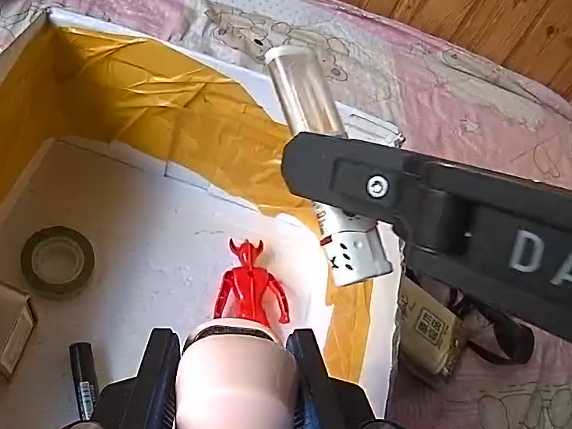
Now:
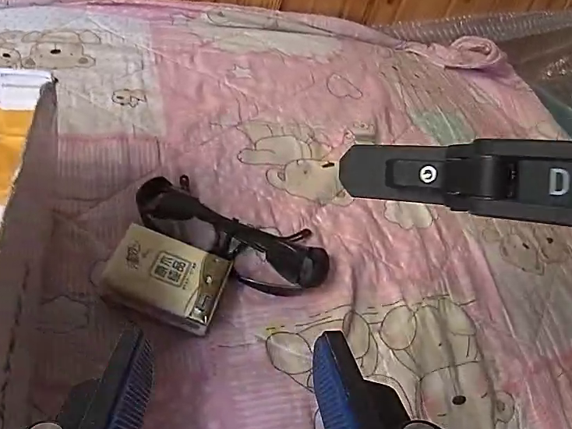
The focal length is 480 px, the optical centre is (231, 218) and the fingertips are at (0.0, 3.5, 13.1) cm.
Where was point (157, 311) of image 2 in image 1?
[414, 364]
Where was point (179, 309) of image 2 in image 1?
[434, 366]
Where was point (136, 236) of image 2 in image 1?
[406, 289]
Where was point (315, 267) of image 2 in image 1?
[524, 344]
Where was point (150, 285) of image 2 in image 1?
[415, 340]
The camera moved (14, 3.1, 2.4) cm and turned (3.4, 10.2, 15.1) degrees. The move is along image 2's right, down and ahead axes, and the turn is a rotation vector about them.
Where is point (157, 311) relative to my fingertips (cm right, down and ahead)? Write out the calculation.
Match in image 1: (414, 364)
Lens distortion: too large to triangulate
Depth by eye ≈ 29.5 cm
Right of the camera ≈ -4.6 cm
Down from the camera ≈ 5.9 cm
From the fingertips = (right, down, depth) − fingertips = (-4.6, 5.9, 29.5) − (0.0, 3.5, 13.1) = (-4.6, 2.4, 16.4) cm
Between the fingers? no
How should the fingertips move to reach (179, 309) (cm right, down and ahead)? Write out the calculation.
Match in image 1: (434, 366)
Lens distortion: too large to triangulate
Depth by eye ≈ 28.9 cm
Right of the camera = (x − centre x) × depth / focal length = (179 − 231) × 28.9 / 480 = -3.1 cm
Down from the camera = (y − centre y) × depth / focal length = (309 − 218) × 28.9 / 480 = 5.5 cm
From the fingertips = (right, down, depth) − fingertips = (-3.1, 5.5, 28.9) − (0.0, 3.5, 13.1) = (-3.1, 2.0, 15.8) cm
Between the fingers? no
